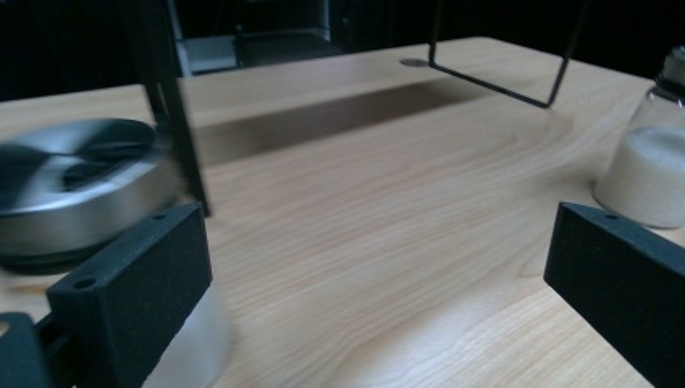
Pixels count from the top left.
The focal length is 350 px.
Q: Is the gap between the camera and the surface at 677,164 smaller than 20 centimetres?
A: no
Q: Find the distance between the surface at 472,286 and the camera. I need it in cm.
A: 21.8 centimetres
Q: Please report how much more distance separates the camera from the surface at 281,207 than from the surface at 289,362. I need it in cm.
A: 10.1 centimetres
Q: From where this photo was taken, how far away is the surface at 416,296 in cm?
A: 21.1 centimetres
